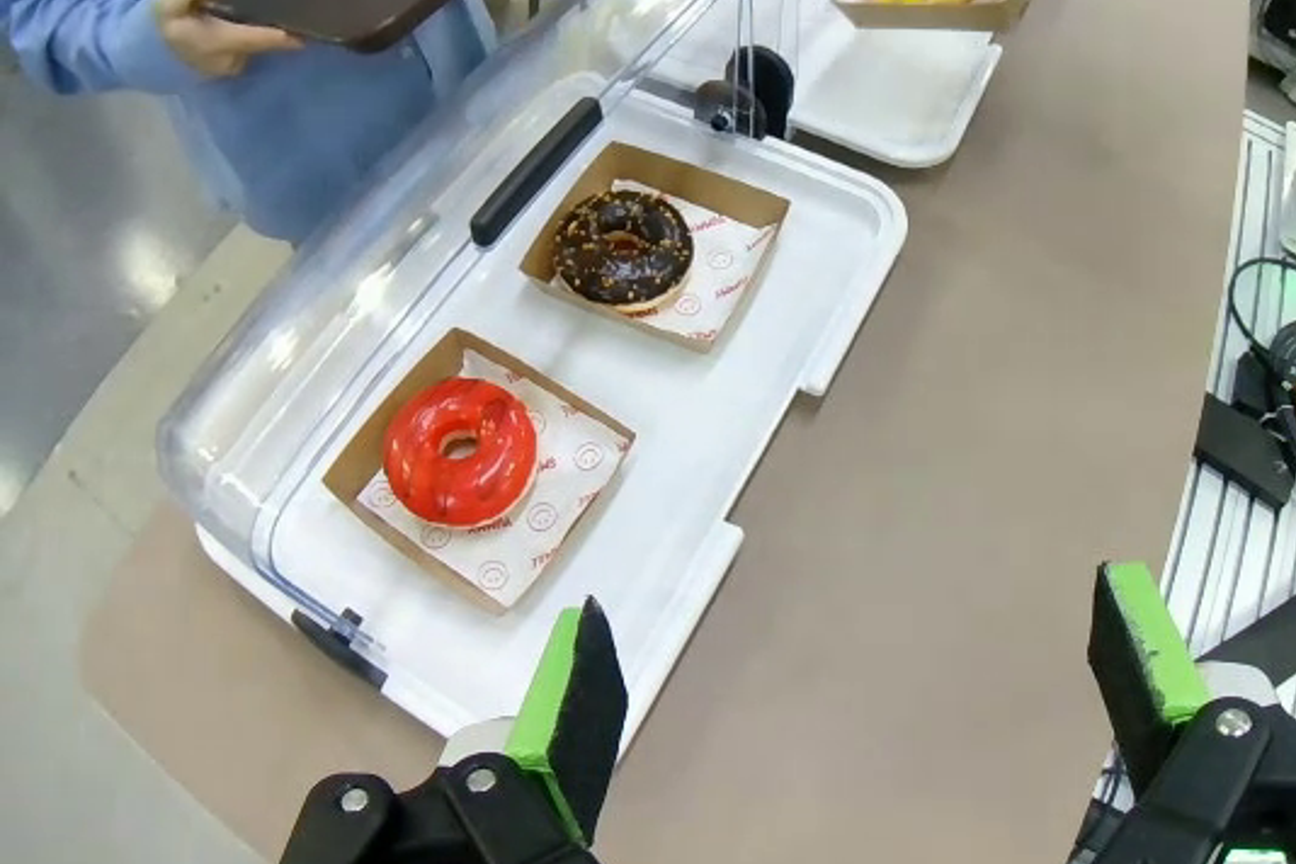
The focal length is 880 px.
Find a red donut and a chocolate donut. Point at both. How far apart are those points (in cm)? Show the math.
Red donut: at (462, 447), depth ≈ 49.2 cm
Chocolate donut: at (622, 246), depth ≈ 57.3 cm
Difference across the image ≈ 15.0 cm
Depth difference = 57.3 − 49.2 = 8.1 cm
Distance = √(difference across the image² + depth difference²) = √(15.0² + 8.1²) = 17.0 cm
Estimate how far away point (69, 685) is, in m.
1.137
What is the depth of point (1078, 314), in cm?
60.9
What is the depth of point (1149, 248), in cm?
64.8
